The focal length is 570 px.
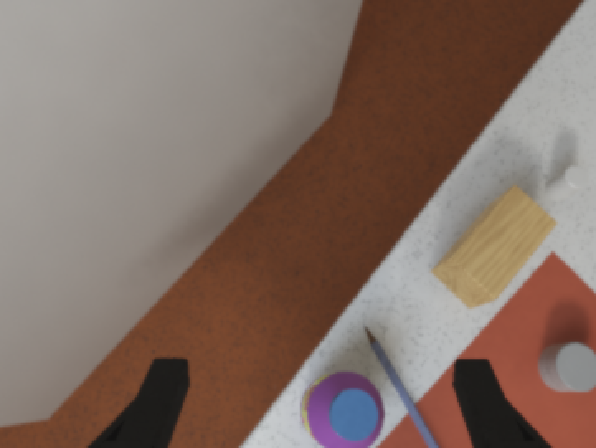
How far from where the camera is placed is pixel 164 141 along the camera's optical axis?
77.0cm

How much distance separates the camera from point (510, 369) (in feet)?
1.62

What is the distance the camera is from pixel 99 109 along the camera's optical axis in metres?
0.59

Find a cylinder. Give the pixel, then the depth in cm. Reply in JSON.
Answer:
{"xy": [570, 367], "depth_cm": 46.2}

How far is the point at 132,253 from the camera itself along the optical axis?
0.99m

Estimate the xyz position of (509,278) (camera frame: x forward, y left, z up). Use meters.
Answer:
(0.452, -0.169, -0.043)

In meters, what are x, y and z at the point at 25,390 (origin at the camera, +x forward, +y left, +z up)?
(1.034, 0.459, -0.277)

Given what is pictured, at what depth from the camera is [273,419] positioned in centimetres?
47.2

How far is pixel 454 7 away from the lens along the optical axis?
165.0 centimetres

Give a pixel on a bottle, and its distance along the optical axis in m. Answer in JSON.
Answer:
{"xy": [342, 412], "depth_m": 0.372}

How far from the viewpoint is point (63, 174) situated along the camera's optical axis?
0.62 m

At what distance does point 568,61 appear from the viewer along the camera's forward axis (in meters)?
0.58

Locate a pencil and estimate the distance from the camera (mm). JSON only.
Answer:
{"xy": [411, 409], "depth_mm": 473}

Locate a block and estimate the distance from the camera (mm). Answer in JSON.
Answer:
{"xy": [494, 248], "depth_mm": 458}
